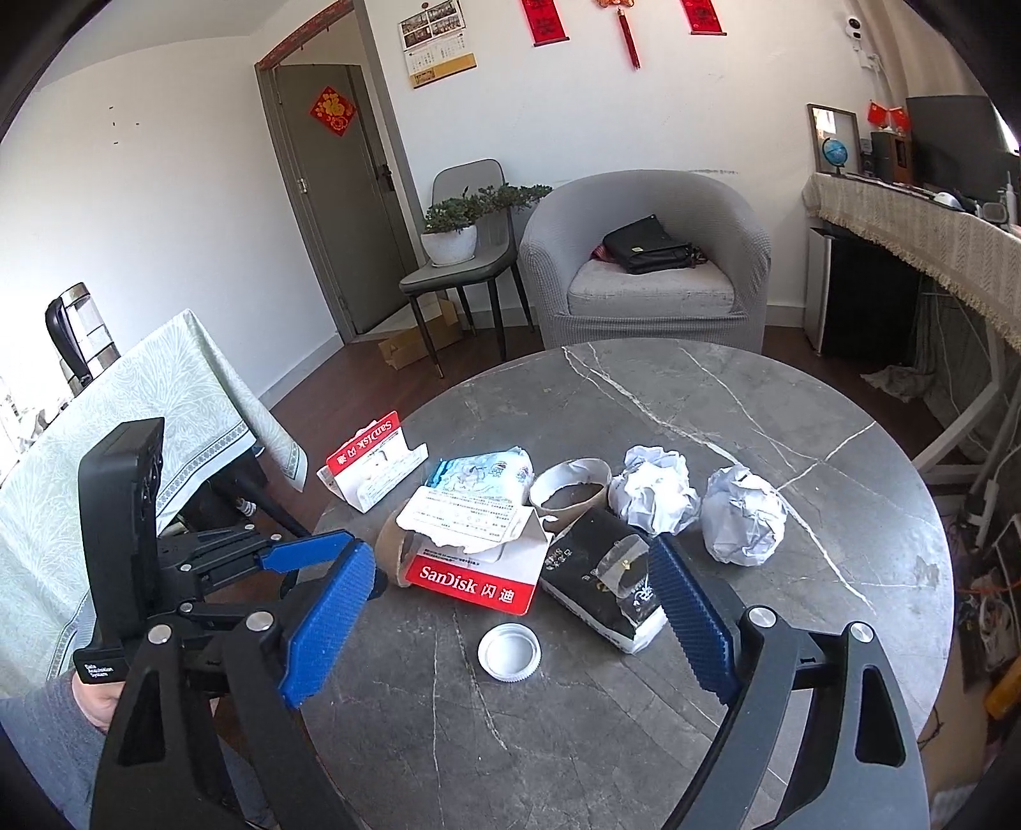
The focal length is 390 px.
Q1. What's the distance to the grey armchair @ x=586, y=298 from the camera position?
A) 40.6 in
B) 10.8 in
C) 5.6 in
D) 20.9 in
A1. A

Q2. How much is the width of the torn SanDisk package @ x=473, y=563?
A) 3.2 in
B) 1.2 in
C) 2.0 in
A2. A

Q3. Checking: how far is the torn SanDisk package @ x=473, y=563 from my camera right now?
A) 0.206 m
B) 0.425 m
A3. A

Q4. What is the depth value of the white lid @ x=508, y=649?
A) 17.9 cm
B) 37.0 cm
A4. A

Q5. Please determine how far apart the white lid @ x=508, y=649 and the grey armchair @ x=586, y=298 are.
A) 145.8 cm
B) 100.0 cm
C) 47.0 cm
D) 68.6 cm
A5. B

